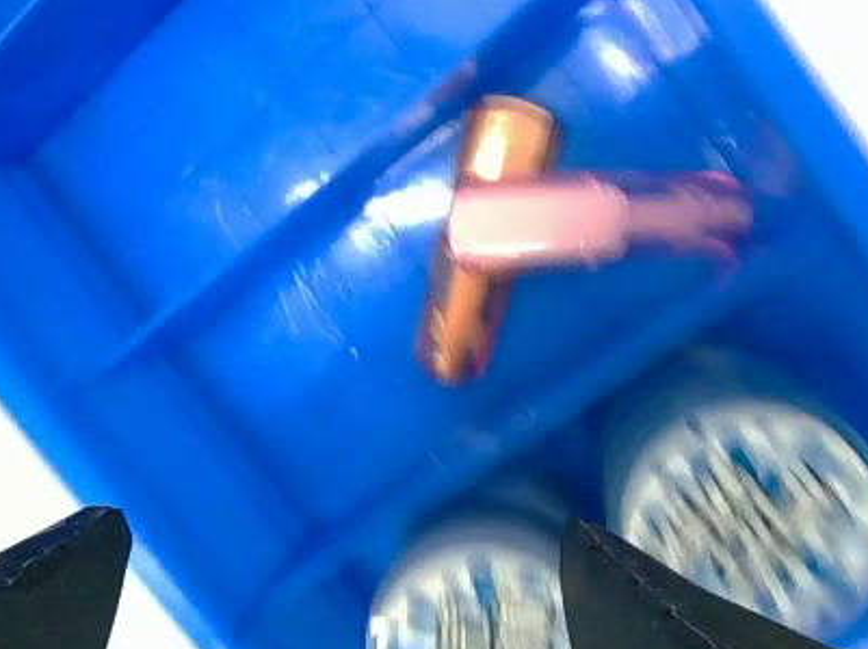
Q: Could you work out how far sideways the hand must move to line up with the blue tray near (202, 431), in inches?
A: 2.0 inches to the left
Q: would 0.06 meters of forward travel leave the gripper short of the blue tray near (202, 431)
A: Yes
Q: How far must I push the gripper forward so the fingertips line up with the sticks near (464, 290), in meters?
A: 0.118 meters
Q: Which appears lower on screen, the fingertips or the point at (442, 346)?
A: The fingertips
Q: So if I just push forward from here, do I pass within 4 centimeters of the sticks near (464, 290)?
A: No
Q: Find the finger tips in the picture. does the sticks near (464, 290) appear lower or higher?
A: Higher
